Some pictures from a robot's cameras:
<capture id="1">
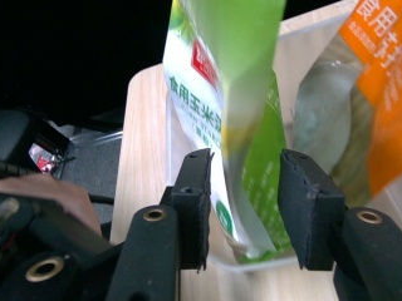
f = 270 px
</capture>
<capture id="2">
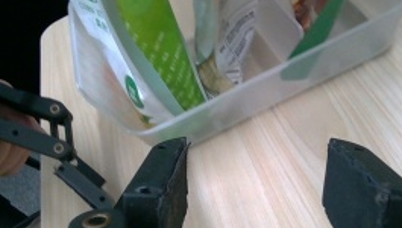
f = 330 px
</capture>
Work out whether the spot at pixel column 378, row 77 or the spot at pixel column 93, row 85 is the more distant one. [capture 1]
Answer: The spot at pixel column 93, row 85.
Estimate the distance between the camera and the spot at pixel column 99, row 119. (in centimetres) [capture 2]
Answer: 33.8 cm.
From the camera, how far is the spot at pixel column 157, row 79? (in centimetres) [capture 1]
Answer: 37.9 cm.
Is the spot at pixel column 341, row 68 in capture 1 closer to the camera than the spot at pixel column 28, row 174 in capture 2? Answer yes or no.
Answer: Yes.
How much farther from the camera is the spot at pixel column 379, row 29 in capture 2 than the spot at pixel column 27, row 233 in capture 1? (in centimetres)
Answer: 10.5 cm.
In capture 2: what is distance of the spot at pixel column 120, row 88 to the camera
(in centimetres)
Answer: 28.3 cm.
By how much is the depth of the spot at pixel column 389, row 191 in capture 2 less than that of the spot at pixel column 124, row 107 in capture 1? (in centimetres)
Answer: 107.8 cm.
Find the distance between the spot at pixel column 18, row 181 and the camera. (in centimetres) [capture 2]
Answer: 124.9 cm.
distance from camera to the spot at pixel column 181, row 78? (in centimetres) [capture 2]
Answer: 23.7 cm.
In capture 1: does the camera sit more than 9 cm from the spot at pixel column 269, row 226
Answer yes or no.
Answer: Yes.
